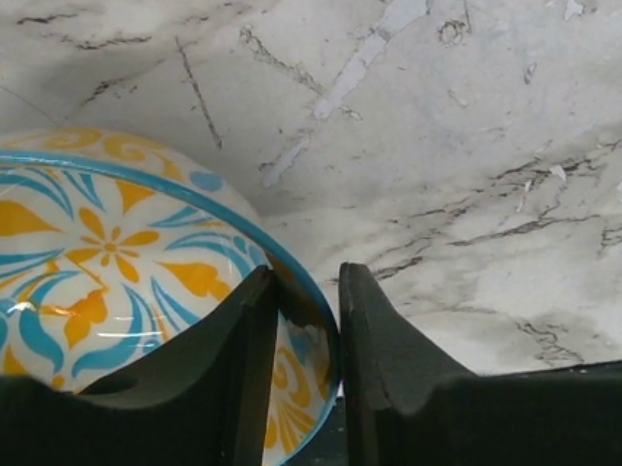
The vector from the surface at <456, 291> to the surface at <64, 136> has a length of 5.2 inches.
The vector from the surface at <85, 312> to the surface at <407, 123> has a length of 4.2 inches.
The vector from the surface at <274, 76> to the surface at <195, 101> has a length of 0.8 inches.
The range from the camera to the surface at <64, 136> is 5.3 inches.
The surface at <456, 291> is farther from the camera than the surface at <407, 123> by 1.7 inches.
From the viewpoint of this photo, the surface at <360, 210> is 6.8 inches away.
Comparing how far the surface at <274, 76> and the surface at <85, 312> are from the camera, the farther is the surface at <85, 312>.
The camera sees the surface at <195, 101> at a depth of 5.8 inches.
